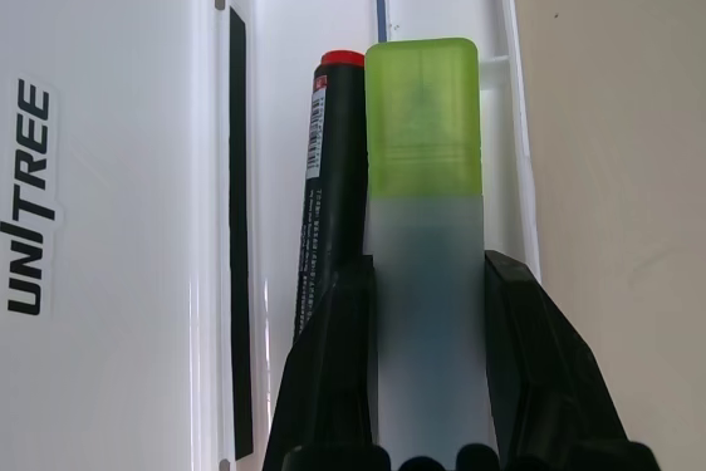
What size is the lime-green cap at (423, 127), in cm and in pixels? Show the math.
Physical size ≈ 3.4 cm
Edges: (421, 41), (425, 195)
Size in pixels = √((425 − 421)² + (195 − 41)²) = 154 px
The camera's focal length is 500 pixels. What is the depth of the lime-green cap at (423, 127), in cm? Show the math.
Distance from the camera = focal length × physical size ÷ size in pixels = 500 × 3.4 ÷ 154 = 11.0 cm
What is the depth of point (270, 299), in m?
0.151
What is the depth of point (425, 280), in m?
0.109
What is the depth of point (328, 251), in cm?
13.8
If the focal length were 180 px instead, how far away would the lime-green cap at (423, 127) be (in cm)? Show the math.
Distance from the camera = focal length × physical size ÷ size in pixels = 180 × 3.4 ÷ 154 = 4.0 cm
